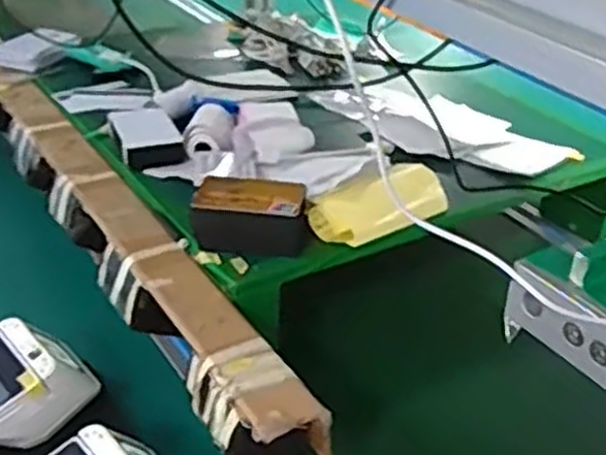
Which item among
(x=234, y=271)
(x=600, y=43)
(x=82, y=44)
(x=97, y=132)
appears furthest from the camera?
(x=82, y=44)

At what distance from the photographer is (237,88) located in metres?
0.926

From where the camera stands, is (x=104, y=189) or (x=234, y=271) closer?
(x=234, y=271)

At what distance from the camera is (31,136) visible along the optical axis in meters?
0.830

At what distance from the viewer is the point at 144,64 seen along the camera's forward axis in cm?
95.9

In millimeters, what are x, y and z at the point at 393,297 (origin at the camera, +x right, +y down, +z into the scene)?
(96, 74, 820)

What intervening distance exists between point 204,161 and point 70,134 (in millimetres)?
165

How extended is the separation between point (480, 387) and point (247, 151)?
0.335 meters

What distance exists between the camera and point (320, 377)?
2.757ft

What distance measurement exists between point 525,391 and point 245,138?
37.6 cm

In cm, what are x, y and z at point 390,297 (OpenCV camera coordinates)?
(9.2, 7.4, 82.1)

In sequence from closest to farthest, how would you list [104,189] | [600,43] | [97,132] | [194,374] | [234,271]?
1. [600,43]
2. [194,374]
3. [234,271]
4. [104,189]
5. [97,132]

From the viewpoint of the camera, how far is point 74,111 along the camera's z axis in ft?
2.927

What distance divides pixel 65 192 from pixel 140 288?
17.3 centimetres

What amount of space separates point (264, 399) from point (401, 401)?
1.129 feet

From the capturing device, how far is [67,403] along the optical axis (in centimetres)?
59.5

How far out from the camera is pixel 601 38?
28.4cm

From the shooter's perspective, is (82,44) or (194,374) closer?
(194,374)

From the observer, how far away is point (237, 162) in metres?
0.760

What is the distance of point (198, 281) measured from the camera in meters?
0.613

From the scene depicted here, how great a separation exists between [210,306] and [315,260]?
101 mm

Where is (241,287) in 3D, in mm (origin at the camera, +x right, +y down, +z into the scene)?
(-48, 47, 617)
